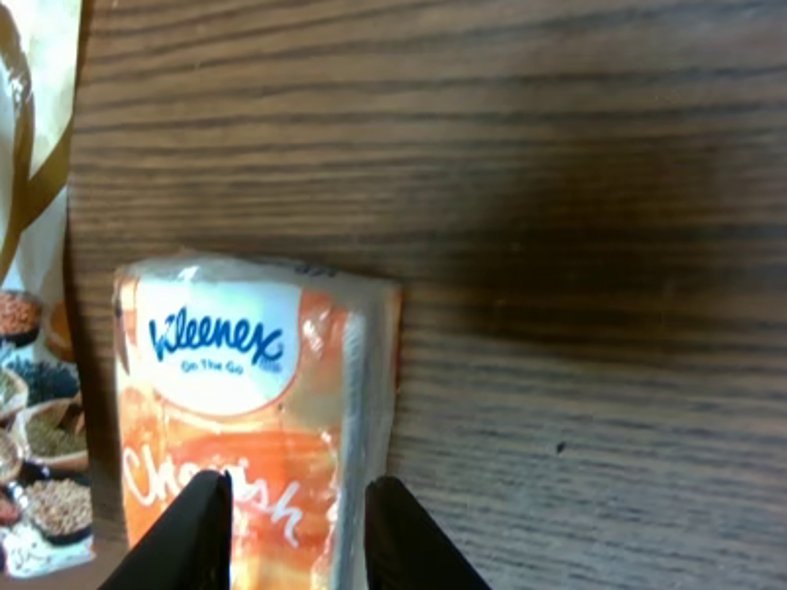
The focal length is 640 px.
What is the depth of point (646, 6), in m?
0.100
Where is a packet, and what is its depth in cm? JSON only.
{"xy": [256, 342], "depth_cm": 11.1}
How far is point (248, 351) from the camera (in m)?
0.112
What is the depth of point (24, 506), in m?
0.155
